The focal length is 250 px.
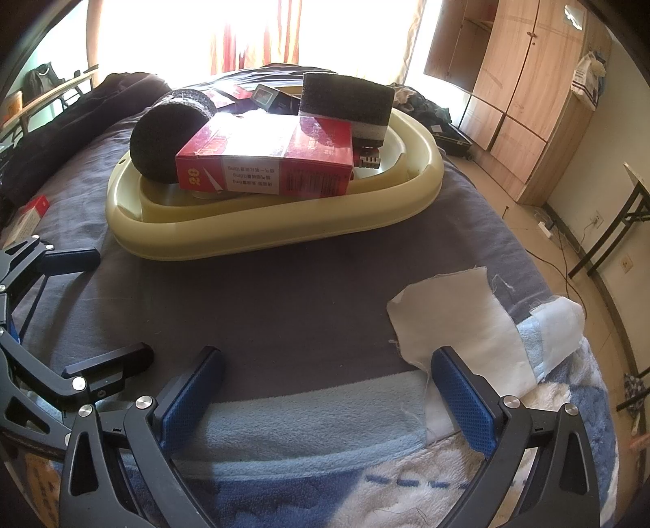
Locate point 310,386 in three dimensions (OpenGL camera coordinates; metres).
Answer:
(-0.006, -0.039, -0.084)

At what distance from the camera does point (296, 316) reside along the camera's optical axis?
10.4 centimetres

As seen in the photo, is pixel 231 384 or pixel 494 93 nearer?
pixel 231 384

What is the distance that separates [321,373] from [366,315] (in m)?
0.03

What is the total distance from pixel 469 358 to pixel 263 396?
0.08m

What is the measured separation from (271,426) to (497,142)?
178.5 cm

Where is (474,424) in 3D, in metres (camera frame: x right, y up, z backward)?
(0.045, -0.045, -0.057)

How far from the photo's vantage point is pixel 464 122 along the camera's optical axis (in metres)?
1.33

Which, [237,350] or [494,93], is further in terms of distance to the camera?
[494,93]

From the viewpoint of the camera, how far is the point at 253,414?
0.07 metres

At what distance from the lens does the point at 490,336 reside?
0.10m

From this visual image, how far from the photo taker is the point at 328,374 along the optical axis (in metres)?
0.09

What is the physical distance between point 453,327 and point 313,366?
63mm

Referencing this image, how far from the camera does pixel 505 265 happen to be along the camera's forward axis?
12.7 cm

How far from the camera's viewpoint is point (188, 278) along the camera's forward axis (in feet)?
0.35

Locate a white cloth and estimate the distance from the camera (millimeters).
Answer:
(455, 321), 103 millimeters

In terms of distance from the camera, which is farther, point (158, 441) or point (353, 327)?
point (353, 327)

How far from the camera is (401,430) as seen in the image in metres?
0.07
